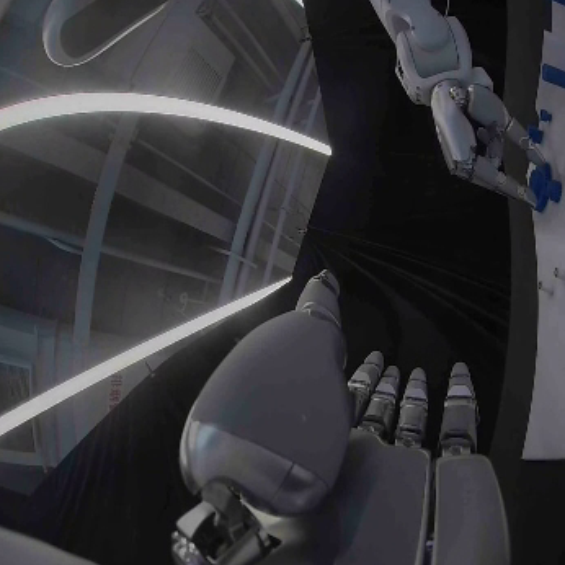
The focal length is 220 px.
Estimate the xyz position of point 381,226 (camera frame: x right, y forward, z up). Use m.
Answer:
(0.554, 1.177, 0.262)

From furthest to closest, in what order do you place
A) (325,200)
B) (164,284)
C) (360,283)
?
(164,284) → (325,200) → (360,283)

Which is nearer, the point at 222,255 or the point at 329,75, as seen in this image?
the point at 329,75

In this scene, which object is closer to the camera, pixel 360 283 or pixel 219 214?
pixel 360 283

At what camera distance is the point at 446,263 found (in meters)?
0.873

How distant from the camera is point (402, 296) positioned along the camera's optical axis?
95.8cm

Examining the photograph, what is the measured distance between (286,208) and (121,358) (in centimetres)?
216.9

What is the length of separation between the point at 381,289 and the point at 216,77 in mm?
2361

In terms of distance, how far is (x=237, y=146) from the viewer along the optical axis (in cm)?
241.7

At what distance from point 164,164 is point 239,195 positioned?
0.919m

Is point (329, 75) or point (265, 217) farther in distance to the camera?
point (265, 217)

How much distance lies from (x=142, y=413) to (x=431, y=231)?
1443 millimetres

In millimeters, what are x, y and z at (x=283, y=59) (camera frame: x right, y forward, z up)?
(-69, 2483, 2397)

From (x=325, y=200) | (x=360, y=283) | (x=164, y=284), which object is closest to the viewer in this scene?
(x=360, y=283)

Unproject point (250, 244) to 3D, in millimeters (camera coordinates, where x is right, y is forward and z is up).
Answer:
(-372, 2597, 356)

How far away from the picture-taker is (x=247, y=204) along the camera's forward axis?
2554 millimetres

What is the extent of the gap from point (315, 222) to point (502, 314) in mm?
1188

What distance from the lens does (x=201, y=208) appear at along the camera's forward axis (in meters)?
2.233

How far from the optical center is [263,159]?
2.559 m

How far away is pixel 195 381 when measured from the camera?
0.850 metres

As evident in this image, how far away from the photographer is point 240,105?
7.591 ft

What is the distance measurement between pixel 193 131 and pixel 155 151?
42.5 cm

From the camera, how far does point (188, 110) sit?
128.1cm
